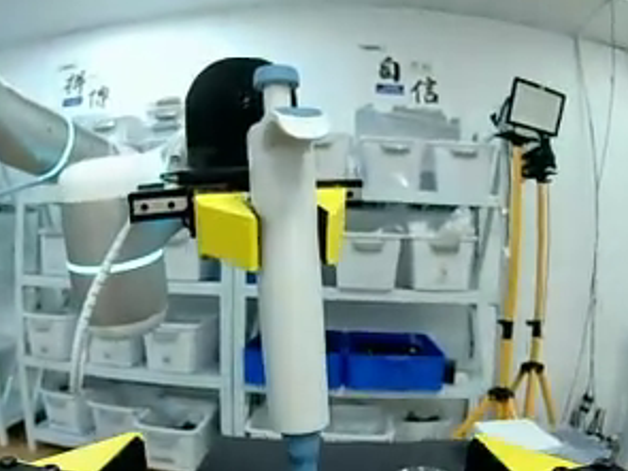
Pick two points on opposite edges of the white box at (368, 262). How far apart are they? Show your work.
Real size ≈ 22.6 cm
Edges: (367, 288), (370, 232)
Size in the image = √((370 - 367)² + (288 - 232)²) = 56 px
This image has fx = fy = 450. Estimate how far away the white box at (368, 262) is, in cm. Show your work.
Depth = focal length × real size / size in the image = 450 × 22.6 / 56 = 181.6 cm
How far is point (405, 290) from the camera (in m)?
1.833
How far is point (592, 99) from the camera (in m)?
2.281
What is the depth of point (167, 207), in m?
0.233
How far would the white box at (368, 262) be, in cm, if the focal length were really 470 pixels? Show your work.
Depth = focal length × real size / size in the image = 470 × 22.6 / 56 = 189.7 cm
